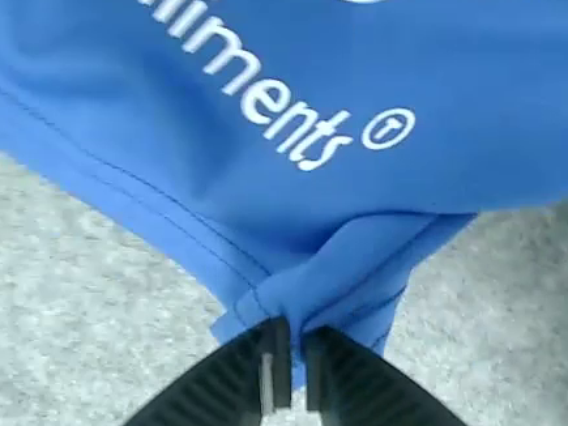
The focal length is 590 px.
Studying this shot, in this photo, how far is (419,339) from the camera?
0.673 ft

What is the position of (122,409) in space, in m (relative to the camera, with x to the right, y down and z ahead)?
(-0.061, 0.074, 0.226)

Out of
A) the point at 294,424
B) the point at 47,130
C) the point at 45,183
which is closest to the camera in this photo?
the point at 47,130

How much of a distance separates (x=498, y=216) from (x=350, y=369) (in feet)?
0.323

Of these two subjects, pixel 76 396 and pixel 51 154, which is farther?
pixel 76 396

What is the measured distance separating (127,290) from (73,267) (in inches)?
0.76

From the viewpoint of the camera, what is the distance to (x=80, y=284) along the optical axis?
0.209m

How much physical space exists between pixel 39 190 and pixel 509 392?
0.177 metres

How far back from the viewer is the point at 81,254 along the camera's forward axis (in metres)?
0.205

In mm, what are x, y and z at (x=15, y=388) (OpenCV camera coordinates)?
(-99, 65, 226)

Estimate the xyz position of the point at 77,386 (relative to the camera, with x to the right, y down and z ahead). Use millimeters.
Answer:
(-76, 64, 224)

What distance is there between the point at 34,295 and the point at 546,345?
180 mm

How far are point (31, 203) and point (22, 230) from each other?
1.1 cm

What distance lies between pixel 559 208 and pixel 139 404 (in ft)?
0.544

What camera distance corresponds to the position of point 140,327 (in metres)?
0.214

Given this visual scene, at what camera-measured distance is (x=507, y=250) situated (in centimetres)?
19.1

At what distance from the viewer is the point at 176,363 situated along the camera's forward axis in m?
0.218

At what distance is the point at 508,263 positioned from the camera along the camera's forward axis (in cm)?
19.3

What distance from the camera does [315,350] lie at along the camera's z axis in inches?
4.89

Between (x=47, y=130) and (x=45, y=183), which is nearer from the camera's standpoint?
(x=47, y=130)

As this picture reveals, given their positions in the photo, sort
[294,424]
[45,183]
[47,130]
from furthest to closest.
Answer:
[294,424] → [45,183] → [47,130]

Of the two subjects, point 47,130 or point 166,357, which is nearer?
point 47,130

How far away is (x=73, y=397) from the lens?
0.226m
